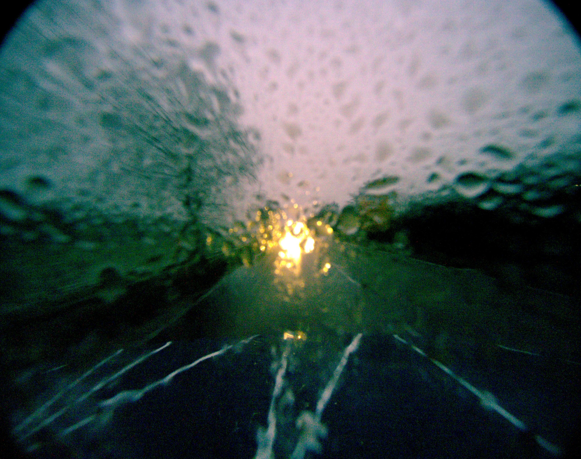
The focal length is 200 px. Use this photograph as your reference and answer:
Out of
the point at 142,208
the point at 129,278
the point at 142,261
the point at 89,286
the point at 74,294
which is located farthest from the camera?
the point at 142,261

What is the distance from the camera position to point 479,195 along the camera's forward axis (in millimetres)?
13413

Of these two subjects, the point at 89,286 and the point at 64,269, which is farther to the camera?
the point at 64,269

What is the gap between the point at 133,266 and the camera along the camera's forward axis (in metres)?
20.9

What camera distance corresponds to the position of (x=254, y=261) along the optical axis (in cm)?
1102

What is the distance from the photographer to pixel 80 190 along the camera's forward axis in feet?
28.6

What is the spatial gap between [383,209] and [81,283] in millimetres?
26312

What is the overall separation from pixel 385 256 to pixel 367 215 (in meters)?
11.3

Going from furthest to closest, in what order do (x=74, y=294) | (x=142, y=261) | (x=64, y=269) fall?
(x=142, y=261), (x=64, y=269), (x=74, y=294)

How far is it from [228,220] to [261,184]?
4.35 metres

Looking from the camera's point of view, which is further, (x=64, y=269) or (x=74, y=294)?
(x=64, y=269)

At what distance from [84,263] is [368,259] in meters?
31.5

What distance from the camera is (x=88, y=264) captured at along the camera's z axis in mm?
22834

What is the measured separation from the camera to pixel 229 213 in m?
15.4

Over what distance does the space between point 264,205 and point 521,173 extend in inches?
1546

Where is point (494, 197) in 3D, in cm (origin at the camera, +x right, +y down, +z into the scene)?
(1093, -184, 1102)

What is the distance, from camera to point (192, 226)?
39.3 ft

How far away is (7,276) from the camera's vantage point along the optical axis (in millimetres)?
17333

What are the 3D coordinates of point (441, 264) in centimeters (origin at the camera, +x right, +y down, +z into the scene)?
(624, 135, 852)

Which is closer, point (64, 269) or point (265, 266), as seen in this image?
point (265, 266)

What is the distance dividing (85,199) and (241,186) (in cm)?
940

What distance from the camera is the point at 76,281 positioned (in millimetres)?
14734

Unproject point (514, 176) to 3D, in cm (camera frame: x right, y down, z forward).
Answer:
(1107, -275, 1015)
